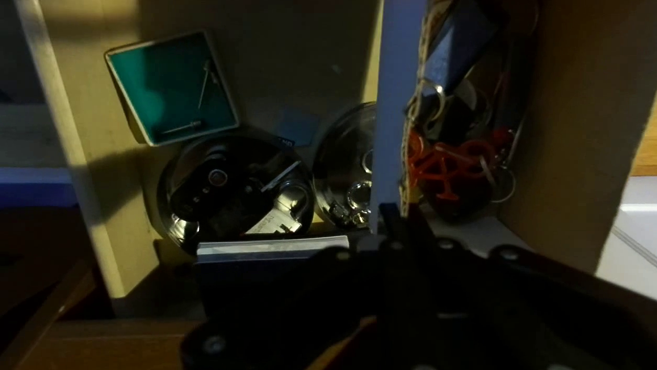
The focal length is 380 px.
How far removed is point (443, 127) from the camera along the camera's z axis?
20.5 centimetres

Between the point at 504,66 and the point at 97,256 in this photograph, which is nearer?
the point at 504,66

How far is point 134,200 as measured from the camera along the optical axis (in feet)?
1.01

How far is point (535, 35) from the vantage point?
0.673 feet

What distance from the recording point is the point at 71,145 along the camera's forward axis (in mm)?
232

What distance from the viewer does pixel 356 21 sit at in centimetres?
27.6

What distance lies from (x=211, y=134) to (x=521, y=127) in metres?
0.22

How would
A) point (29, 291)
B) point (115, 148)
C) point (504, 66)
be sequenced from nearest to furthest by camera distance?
point (504, 66)
point (115, 148)
point (29, 291)

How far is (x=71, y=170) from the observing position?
239 mm

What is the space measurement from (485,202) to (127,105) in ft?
0.84

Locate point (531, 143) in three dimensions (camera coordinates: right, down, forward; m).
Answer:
(0.111, -0.022, 0.209)

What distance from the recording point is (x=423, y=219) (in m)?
0.15

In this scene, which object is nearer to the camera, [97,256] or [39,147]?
[97,256]

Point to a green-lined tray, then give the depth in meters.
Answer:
(169, 91), 0.283 meters

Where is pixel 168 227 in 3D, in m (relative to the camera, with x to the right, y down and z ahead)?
(-0.137, 0.037, 0.329)

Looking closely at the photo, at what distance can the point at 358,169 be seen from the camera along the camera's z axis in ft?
1.08

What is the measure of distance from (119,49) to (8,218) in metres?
0.70

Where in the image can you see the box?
[391, 101]

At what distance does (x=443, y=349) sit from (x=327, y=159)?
25.5cm
